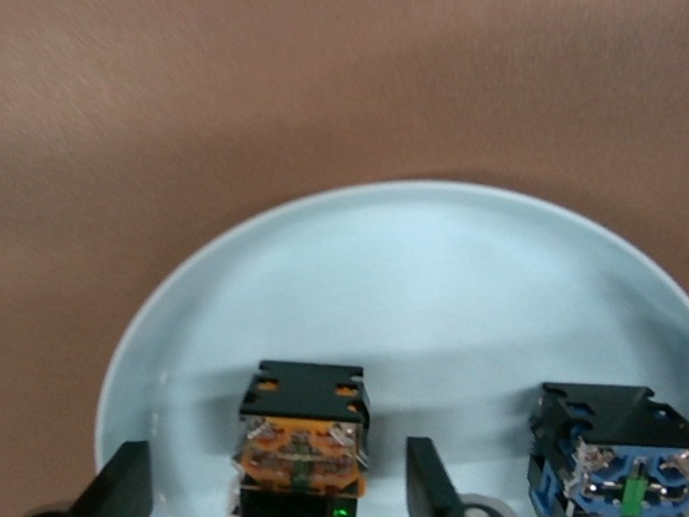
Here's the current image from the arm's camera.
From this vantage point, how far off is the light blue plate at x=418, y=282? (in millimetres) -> It's about 147 millimetres away.
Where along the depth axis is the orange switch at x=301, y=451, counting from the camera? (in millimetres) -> The depth is 136 millimetres.
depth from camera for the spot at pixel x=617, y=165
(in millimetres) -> 140 millimetres from the camera.
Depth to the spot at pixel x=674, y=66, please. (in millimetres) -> 132 millimetres from the camera.
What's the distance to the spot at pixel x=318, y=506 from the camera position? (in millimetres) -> Somewhere near 139 millimetres.
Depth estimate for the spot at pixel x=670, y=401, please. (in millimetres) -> Roughly 154 millimetres.
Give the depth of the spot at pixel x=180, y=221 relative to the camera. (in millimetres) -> Its depth is about 147 millimetres.
